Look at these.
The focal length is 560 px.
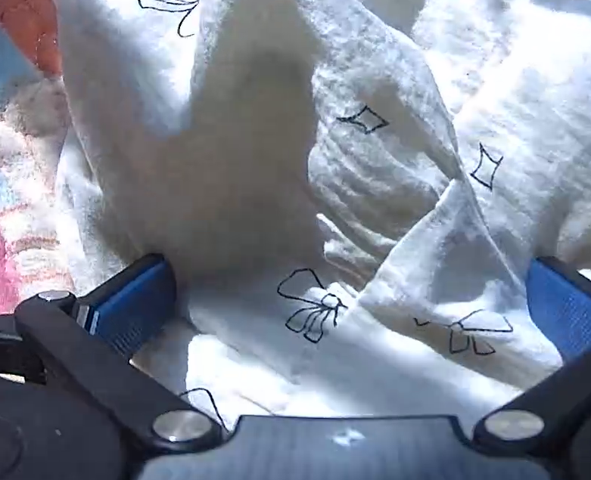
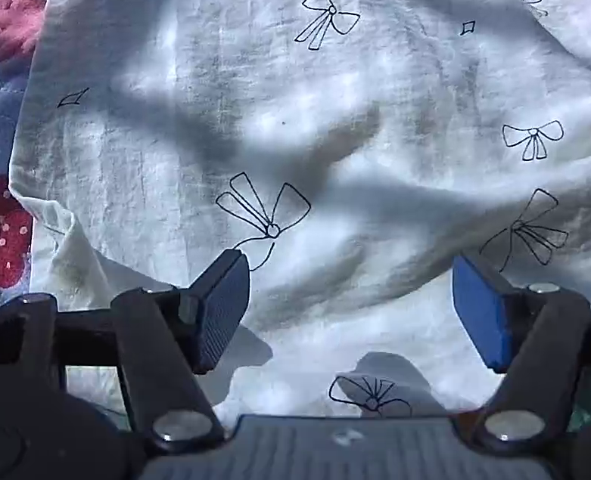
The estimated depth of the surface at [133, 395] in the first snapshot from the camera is 7.4 centimeters.
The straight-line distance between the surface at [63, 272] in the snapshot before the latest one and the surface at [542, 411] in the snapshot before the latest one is 12.4 centimeters.
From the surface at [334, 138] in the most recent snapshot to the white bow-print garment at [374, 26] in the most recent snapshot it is 5.8 centimeters.
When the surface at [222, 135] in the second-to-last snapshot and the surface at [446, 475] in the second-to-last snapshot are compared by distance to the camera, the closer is the surface at [446, 475] in the second-to-last snapshot.
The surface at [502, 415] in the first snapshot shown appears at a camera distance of 6.6 centimeters.
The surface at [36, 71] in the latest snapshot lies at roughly 22.8 centimeters from the camera.
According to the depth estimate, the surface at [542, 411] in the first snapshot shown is 6.6 centimeters from the camera.
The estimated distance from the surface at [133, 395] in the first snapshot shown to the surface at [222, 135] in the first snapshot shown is 6.5 centimeters.
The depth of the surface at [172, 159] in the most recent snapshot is 21.9 centimeters.
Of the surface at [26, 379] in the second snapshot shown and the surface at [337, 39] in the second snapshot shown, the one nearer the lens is the surface at [26, 379] in the second snapshot shown.
